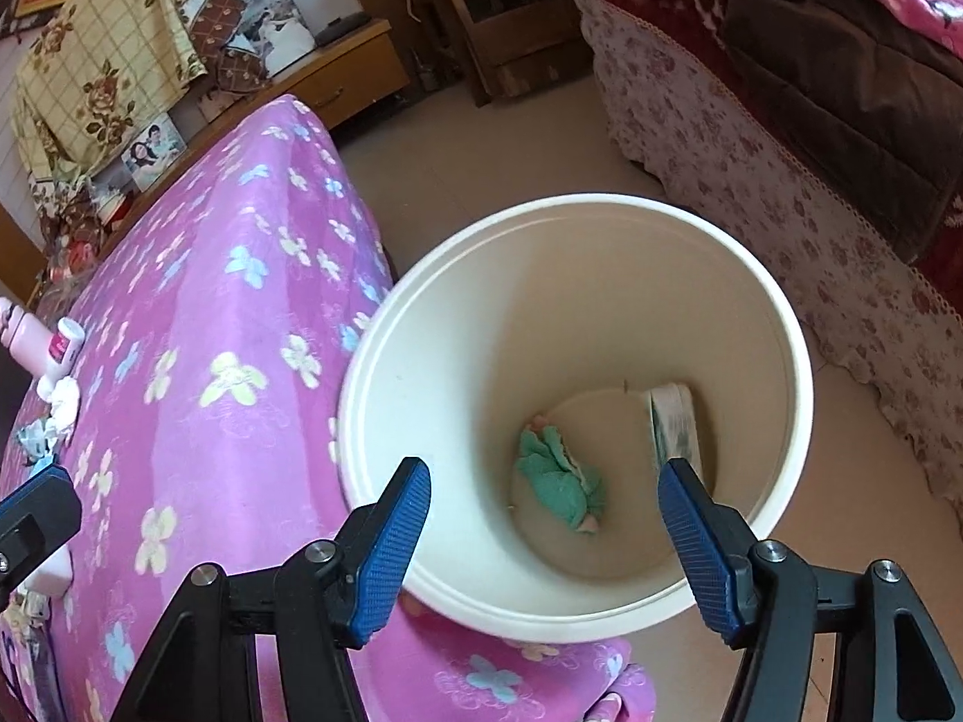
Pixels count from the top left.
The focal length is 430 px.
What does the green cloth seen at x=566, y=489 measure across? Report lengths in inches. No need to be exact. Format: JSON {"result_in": 2}
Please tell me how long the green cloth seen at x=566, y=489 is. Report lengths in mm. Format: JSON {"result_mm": 115}
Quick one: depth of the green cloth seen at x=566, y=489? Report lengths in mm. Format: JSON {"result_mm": 399}
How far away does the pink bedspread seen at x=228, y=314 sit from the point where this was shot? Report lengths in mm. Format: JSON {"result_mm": 190}
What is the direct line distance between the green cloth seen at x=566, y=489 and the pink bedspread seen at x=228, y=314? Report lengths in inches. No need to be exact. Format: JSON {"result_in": 13}
